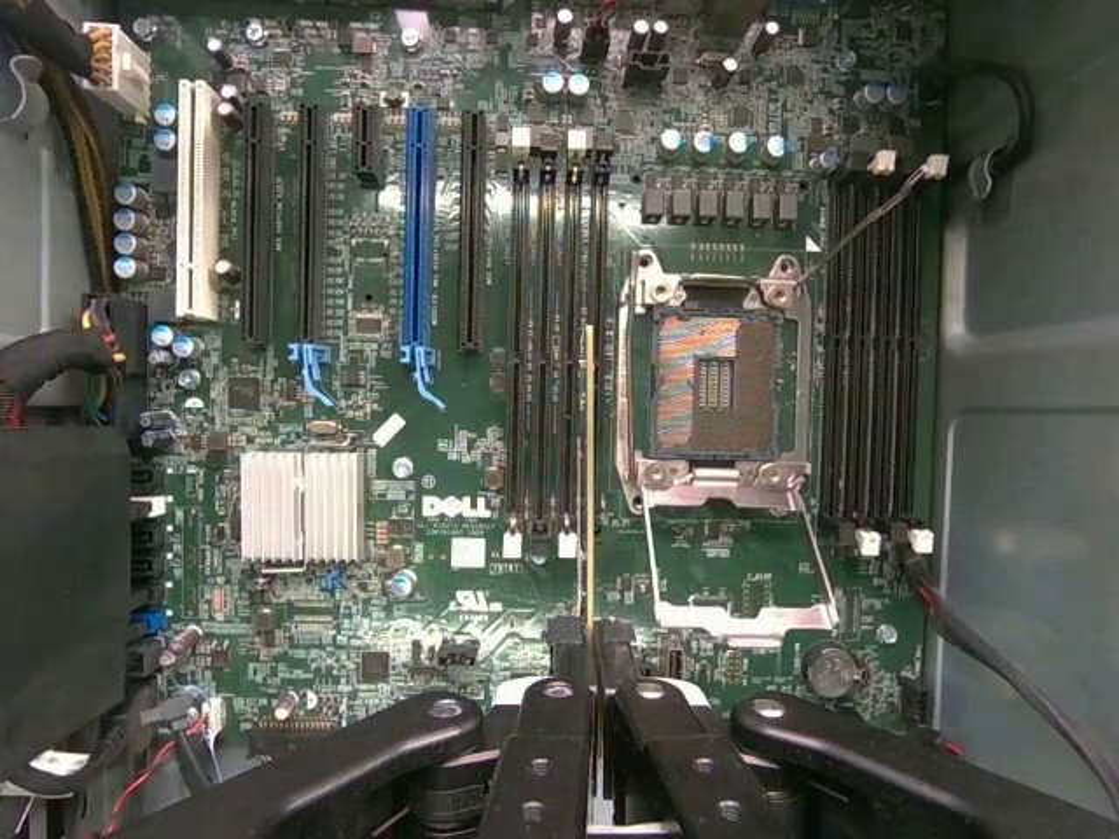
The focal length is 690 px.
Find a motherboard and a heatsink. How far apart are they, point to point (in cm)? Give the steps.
Motherboard: at (518, 353), depth ~ 26.8 cm
Heatsink: at (301, 497), depth ~ 26.3 cm
Offset across the image ~ 10.0 cm
Depth offset = 26.8 - 26.3 = 0.5 cm
Distance = sqrt(offset across the image**2 + depth offset**2) = sqrt(10.0**2 + 0.5**2) = 10.0 cm
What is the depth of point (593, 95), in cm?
26.8
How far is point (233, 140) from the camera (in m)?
0.263
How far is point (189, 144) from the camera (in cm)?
25.0
